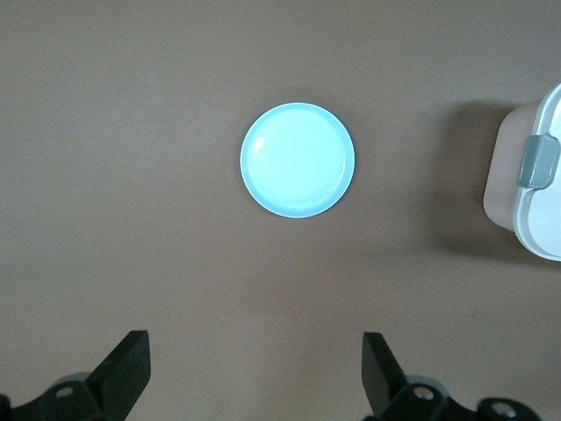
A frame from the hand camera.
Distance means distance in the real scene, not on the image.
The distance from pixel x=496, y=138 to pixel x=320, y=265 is 14.1 inches.
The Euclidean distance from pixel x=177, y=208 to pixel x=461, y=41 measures 21.2 inches.
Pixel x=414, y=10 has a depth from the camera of 22.5 inches.
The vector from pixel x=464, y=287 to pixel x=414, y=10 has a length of 18.4 inches.
